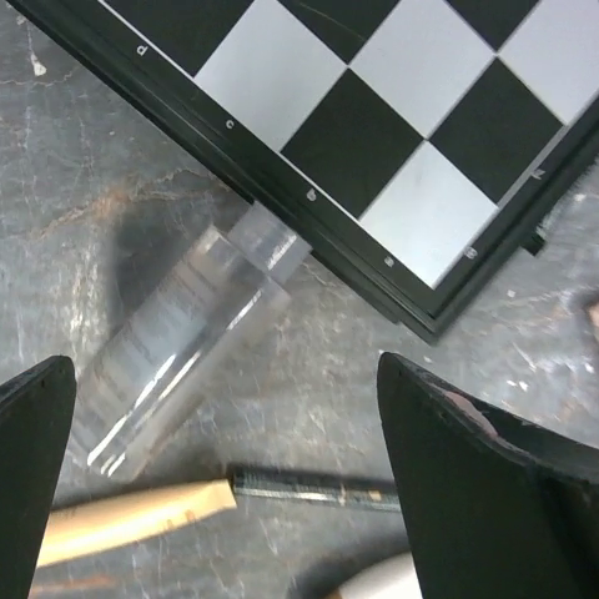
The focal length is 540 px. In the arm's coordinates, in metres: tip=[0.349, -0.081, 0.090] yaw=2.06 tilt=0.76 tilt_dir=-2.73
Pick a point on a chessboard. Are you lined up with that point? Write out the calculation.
Chessboard: pixel (392, 112)
Where the gripper would land if lowered straight down: (216, 341)
Gap right in the image ≈ 0.057 m
Gap up in the image ≈ 0.076 m
Image right, in the arm's axes = (cos(yaw), sin(yaw)) = (cos(2.06), sin(2.06)) = (-0.470, 0.883)
Image up, in the arm's axes = (-sin(yaw), cos(yaw)) = (-0.883, -0.470)
Move = gap right · image right + gap up · image up = 0.057 · (-0.470, 0.883) + 0.076 · (-0.883, -0.470) = (-0.094, 0.015) m
Target = tip + move = (0.349, -0.081) + (-0.094, 0.015) = (0.255, -0.066) m
Length of the move = √((-0.094)² + 0.015²) = 0.095 m
Lined up (within 0.02 m)? 0.095 ≥ 0.02, so no
